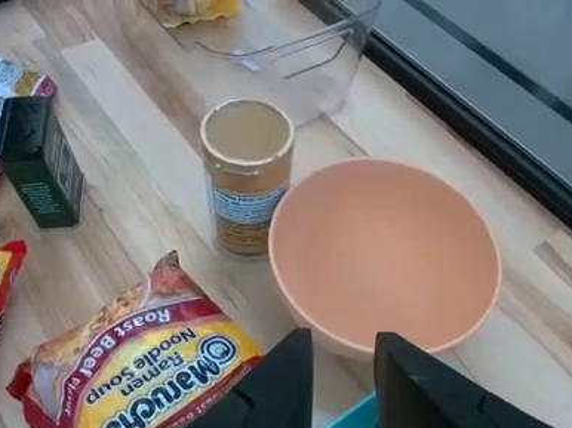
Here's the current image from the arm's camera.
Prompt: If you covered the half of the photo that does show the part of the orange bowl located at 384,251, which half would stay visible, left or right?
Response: left

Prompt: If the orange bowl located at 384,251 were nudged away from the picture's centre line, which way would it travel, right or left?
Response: right

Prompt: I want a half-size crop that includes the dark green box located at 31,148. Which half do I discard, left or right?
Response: right

